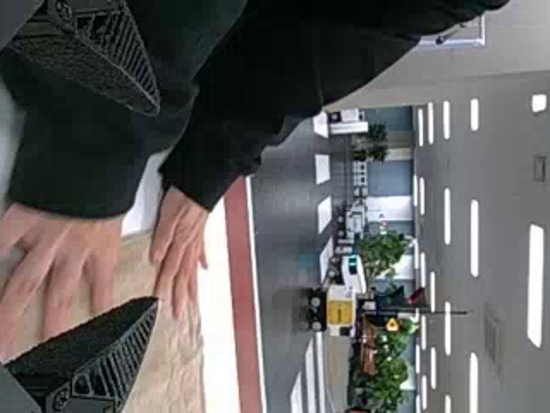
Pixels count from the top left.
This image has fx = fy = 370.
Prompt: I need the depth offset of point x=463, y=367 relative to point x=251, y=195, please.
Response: Point x=463, y=367 is 12.6 feet farther back.

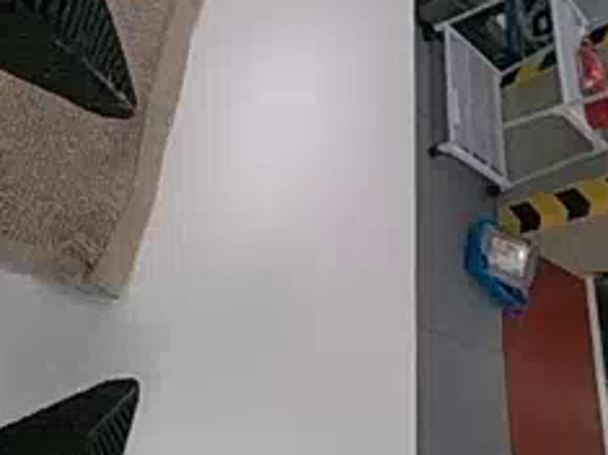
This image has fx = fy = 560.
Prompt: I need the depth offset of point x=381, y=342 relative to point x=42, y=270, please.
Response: Point x=381, y=342 is 0.4 feet farther back.

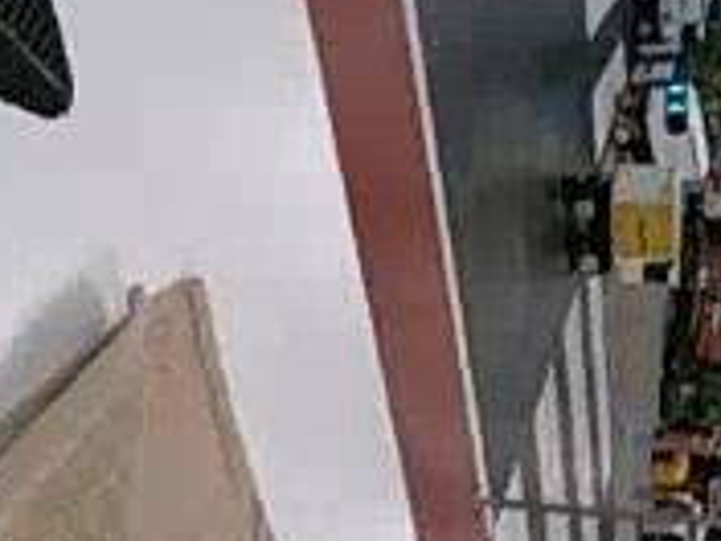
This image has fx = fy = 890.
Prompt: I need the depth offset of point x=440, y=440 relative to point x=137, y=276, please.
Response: Point x=440, y=440 is 9.5 feet farther back.

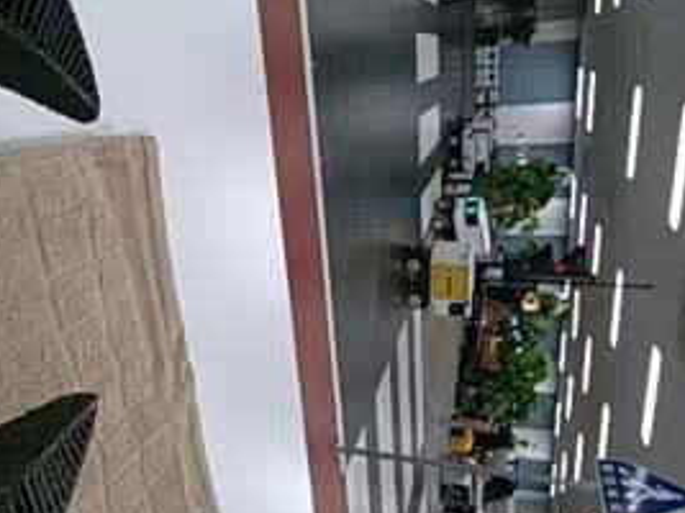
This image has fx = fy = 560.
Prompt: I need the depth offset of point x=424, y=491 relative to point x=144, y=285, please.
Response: Point x=424, y=491 is 23.5 feet farther back.

